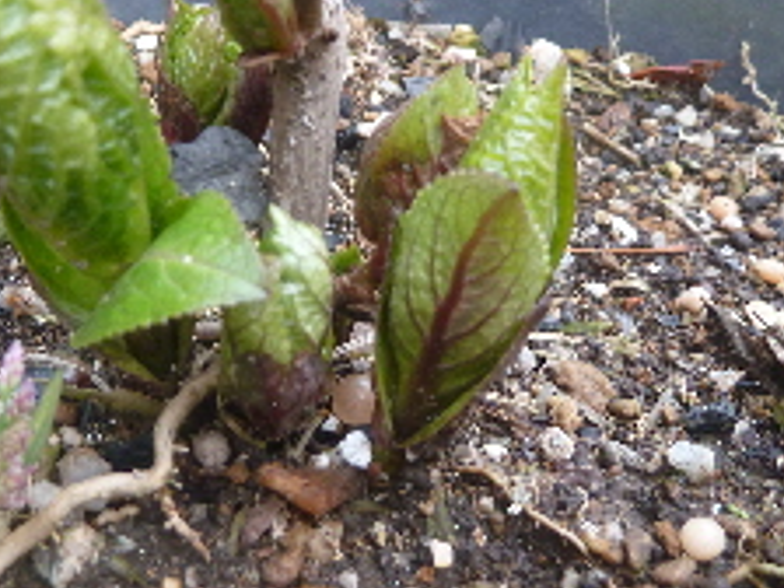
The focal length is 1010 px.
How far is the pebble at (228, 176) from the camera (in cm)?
25.4
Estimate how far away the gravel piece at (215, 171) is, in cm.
25.4
